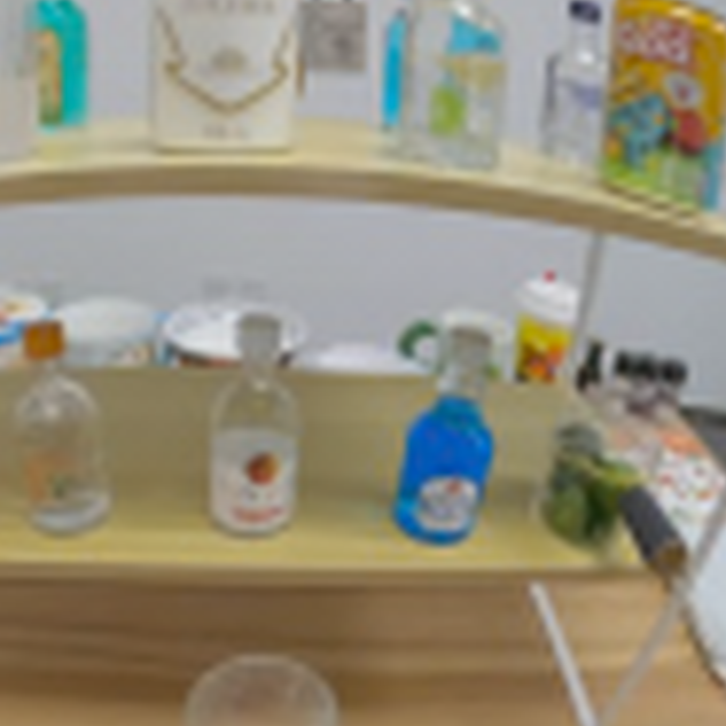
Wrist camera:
farther-by the spot at pixel (448, 706) vs the two-tier wooden shelf near (245, 534): 105 mm.
estimated 3D distance, the two-tier wooden shelf near (245, 534) to the spot at pixel (386, 402): 163 mm.
camera proximity the spot at pixel (542, 690) vs the spot at pixel (308, 581): The spot at pixel (308, 581).
the spot at pixel (284, 128) distance from viewpoint: 233 mm.
the spot at pixel (386, 402) compared to the spot at pixel (425, 11), nearer: The spot at pixel (425, 11).
the spot at pixel (113, 526) camera depth: 296 mm.
